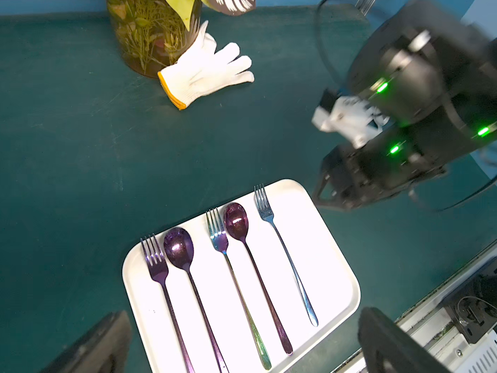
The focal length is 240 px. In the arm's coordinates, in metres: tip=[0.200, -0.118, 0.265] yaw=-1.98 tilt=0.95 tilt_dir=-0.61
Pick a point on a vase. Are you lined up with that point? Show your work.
Vase: pixel (155, 37)
Going straight down, the gripper lands at: (195, 304)
Gap right in the image ≈ -0.098 m
Gap up in the image ≈ 0.352 m
Image right, in the arm's axes = (cos(yaw), sin(yaw)) = (cos(-1.98), sin(-1.98)) = (-0.398, -0.917)
Image up, in the arm's axes = (-sin(yaw), cos(yaw)) = (0.917, -0.398)
Move = gap right · image right + gap up · image up = -0.098 · (-0.398, -0.917) + 0.352 · (0.917, -0.398) = (0.362, -0.050) m
Target = tip + move = (0.200, -0.118) + (0.362, -0.050) = (0.562, -0.168) m
Distance to move = √(0.362² + (-0.050)²) = 0.365 m
Lined up (within 0.02 m)? 0.365 ≥ 0.02, so no
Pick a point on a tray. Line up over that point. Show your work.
Tray: pixel (330, 283)
Going straight down, the gripper lands at: (195, 304)
Gap right in the image ≈ 0.207 m
Gap up in the image ≈ 0.025 m
Image right, in the arm's axes = (cos(yaw), sin(yaw)) = (cos(-1.98), sin(-1.98)) = (-0.398, -0.917)
Image up, in the arm's axes = (-sin(yaw), cos(yaw)) = (0.917, -0.398)
Move = gap right · image right + gap up · image up = 0.207 · (-0.398, -0.917) + 0.025 · (0.917, -0.398) = (-0.059, -0.200) m
Target = tip + move = (0.200, -0.118) + (-0.059, -0.200) = (0.141, -0.318) m
Distance to move = √((-0.059)² + (-0.200)²) = 0.209 m
Lined up to begin with (within 0.02 m)? 0.209 ≥ 0.02, so no
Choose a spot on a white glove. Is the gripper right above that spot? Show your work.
White glove: pixel (202, 71)
Going straight down, the gripper lands at: (195, 304)
Gap right in the image ≈ -0.018 m (measured parallel to the ground, though from here the point appears right of the landing spot)
Gap up in the image ≈ 0.359 m
Image right, in the arm's axes = (cos(yaw), sin(yaw)) = (cos(-1.98), sin(-1.98)) = (-0.398, -0.917)
Image up, in the arm's axes = (-sin(yaw), cos(yaw)) = (0.917, -0.398)
Move = gap right · image right + gap up · image up = -0.018 · (-0.398, -0.917) + 0.359 · (0.917, -0.398) = (0.336, -0.126) m
Target = tip + move = (0.200, -0.118) + (0.336, -0.126) = (0.536, -0.244) m
Distance to move = √(0.336² + (-0.126)²) = 0.359 m
Lined up (within 0.02 m)? 0.359 ≥ 0.02, so no
